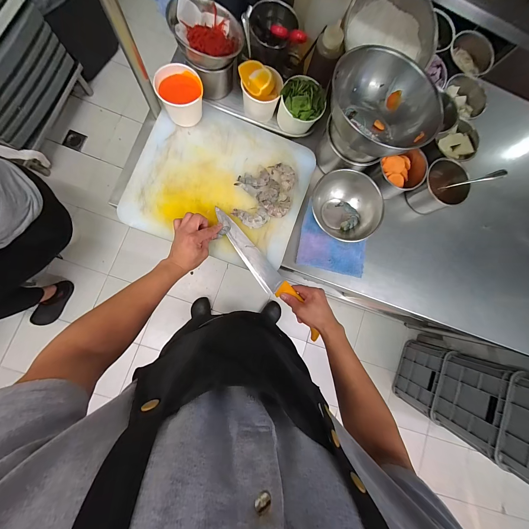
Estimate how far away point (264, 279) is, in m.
0.527
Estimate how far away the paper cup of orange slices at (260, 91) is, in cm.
55.9
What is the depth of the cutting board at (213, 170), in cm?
55.4
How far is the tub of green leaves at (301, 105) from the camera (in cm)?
57.6
